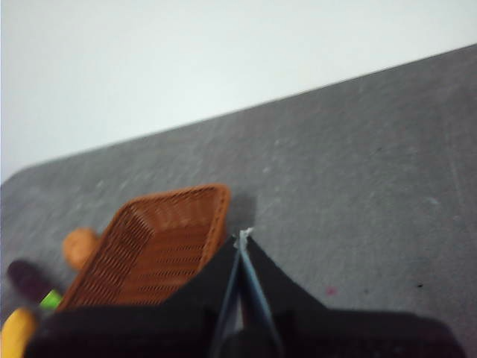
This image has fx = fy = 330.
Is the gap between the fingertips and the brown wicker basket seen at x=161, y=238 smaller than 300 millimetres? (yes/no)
No.
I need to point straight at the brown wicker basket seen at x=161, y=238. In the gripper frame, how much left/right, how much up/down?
130 millimetres left, then 208 millimetres down.
